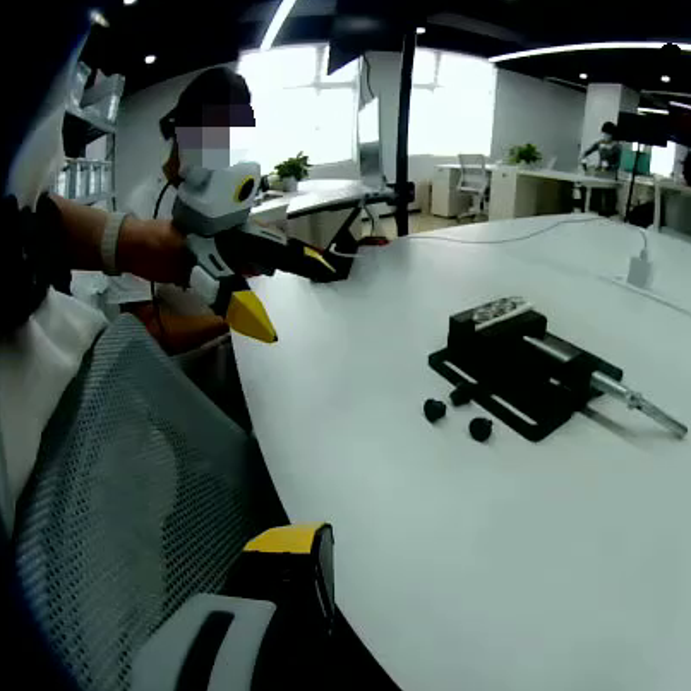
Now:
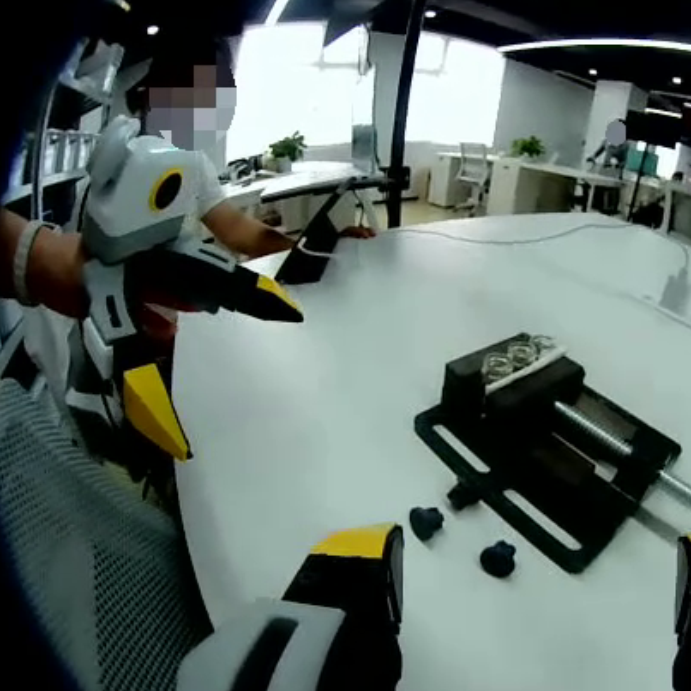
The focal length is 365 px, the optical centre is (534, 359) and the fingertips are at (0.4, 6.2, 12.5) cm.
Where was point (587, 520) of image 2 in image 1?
[543, 407]
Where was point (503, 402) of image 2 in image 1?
[486, 334]
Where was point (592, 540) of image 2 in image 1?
[547, 421]
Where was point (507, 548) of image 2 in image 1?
[487, 421]
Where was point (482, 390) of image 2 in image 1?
[473, 329]
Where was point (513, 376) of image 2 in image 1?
[494, 320]
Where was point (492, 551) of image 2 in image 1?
[476, 422]
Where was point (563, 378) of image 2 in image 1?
[529, 322]
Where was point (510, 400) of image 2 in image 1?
[491, 334]
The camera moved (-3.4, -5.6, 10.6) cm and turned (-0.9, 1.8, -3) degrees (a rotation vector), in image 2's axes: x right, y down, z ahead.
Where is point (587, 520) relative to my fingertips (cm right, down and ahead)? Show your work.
Same point in image 1: (543, 407)
Lens distortion: too large to triangulate
Depth by eye ≈ 18.9 cm
Right of the camera ≈ 2.9 cm
Down from the camera ≈ 9.0 cm
From the fingertips = (right, down, depth) − fingertips = (2.9, 9.0, 18.9) − (0.4, 6.2, 12.5) = (2.5, 2.8, 6.4) cm
Between the fingers? no
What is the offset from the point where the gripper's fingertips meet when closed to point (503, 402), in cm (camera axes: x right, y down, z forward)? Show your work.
Same point in image 1: (486, 334)
Lens distortion: small
Corrected for the turn = (486, 334) rotated by (0.9, -1.8, 3) degrees = (476, 325)
Disparity in y = 325 − 402 = -77 px
Pixels from centre = 325 − 359 = -34 px
Depth = (focal length × move down − pixels from centre × move ahead) / disparity = (365 × (-5.6) − (-34) × 10.6) / (-77) = (-2044 − (-360.4)) / (-77) = -1683.6 / (-77) = 21.9 cm
Right of the camera = (x − centre x) × depth / focal length = (503 − 534) × 21.9 / 365 = -1.9 cm
Down from the camera = (y − centre y) × depth / focal length = (402 − 359) × 21.9 / 365 = 2.6 cm
From the fingertips = (right, down, depth) − fingertips = (-1.9, 2.6, 21.9) − (0.4, 6.2, 12.5) = (-2.3, -3.6, 9.4) cm
Between the fingers? no
